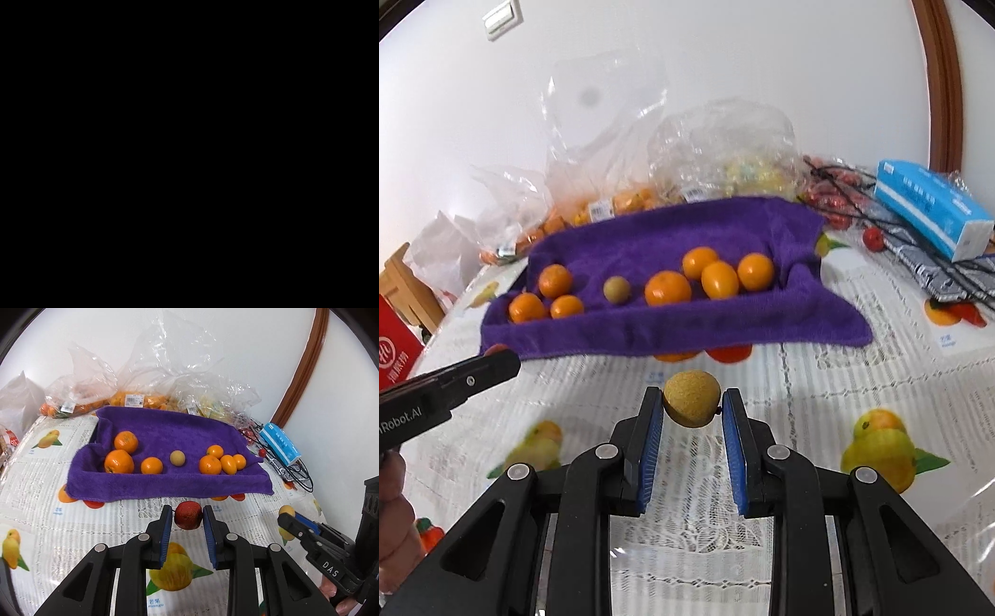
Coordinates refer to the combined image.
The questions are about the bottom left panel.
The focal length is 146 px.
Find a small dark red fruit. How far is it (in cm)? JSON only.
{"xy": [188, 514], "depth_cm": 10.7}
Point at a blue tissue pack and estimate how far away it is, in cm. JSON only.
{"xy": [280, 443], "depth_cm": 39.9}
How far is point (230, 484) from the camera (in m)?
0.238
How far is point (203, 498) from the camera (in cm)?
23.5
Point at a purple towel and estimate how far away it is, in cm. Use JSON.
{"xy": [171, 483], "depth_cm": 19.9}
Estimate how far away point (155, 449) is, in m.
0.272
